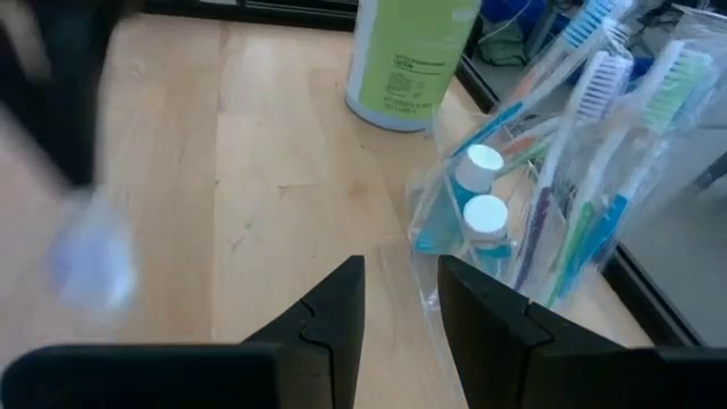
How much extra distance from the camera does the spot at pixel column 700, row 197 have compared with the spot at pixel column 400, row 368 in mm? The difference in camera distance, the spot at pixel column 700, row 197 minus the spot at pixel column 400, row 368, is 1782 mm.
By what amount is the spot at pixel column 452, row 141 deeper than the spot at pixel column 342, row 224 in mm? From the camera, the spot at pixel column 452, row 141 is more distant than the spot at pixel column 342, row 224 by 106 mm.
Depth reading at the spot at pixel column 16, row 255 in mm? Seen from the camera, the spot at pixel column 16, row 255 lies at a depth of 216 mm.
Need depth of the spot at pixel column 325, row 44 from the camera. (in mm) The spot at pixel column 325, row 44 has a depth from the camera of 484 mm.
What's the camera's distance to the spot at pixel column 444, row 66 in mm? From the lens, the spot at pixel column 444, row 66 is about 335 mm away.
Could you tell me how far apart the spot at pixel column 400, row 368 and the spot at pixel column 452, row 141 really are in mm? The segment joining the spot at pixel column 400, row 368 and the spot at pixel column 452, row 141 has a length of 249 mm.
